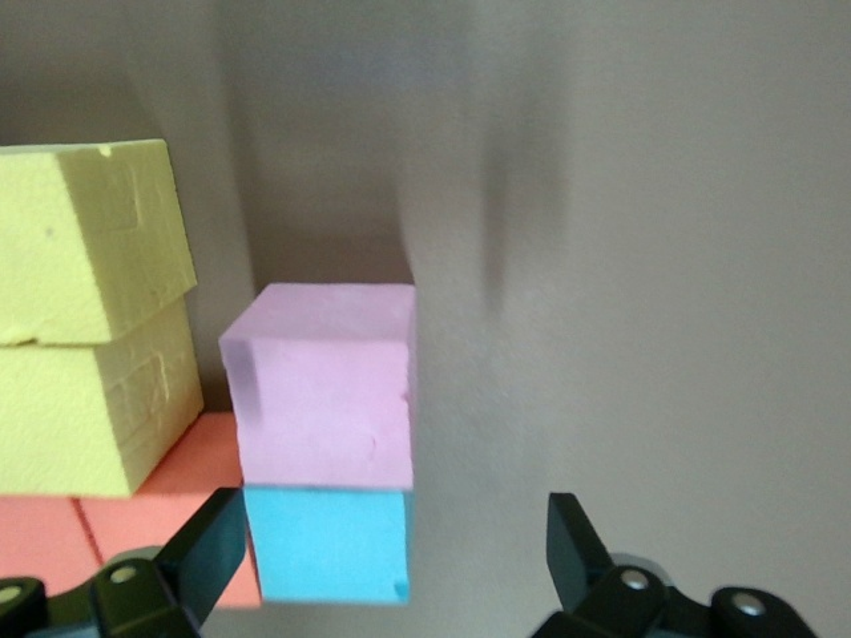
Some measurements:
Relative to the gripper's fingertips, the light blue foam cube near 330,542 is positioned 1.1 inches left, 0.9 inches down and 1.1 inches forward.
The displacement from the fingertips to the small matte pink foam cube near 327,394 in the end-effector frame is 0.9 inches left, 1.6 inches up and 0.2 inches forward.
